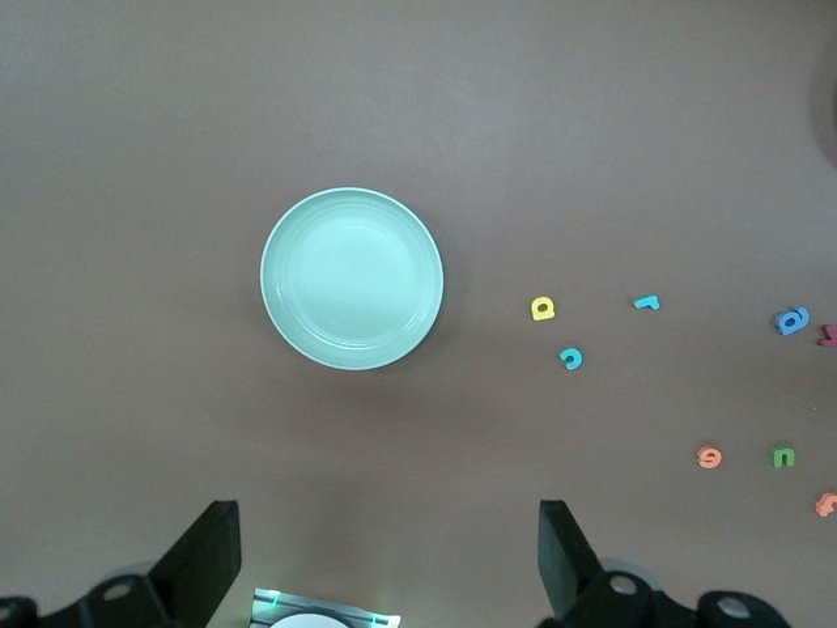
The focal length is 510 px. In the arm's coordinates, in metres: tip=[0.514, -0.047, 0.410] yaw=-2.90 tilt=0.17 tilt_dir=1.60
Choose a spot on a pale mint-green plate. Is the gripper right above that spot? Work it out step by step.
Pale mint-green plate: at (353, 280)
Where the gripper would land: (425, 283)
Gap right in the picture: about -0.081 m
Gap up in the picture: about 0.003 m
Picture right, in the arm's axes = (cos(yaw), sin(yaw)) = (cos(-2.90), sin(-2.90)) = (-0.971, -0.239)
Picture up, in the arm's axes = (-sin(yaw), cos(yaw)) = (0.239, -0.971)
Move = gap right * picture right + gap up * picture up = -0.081 * (-0.971, -0.239) + 0.003 * (0.239, -0.971) = (0.079, 0.016) m
New position = tip + move = (0.514, -0.047) + (0.079, 0.016) = (0.593, -0.031) m
Length of the move = sqrt(0.079^2 + 0.016^2) = 0.081 m
Lined up (within 0.02 m)? 0.081 >= 0.02, so no
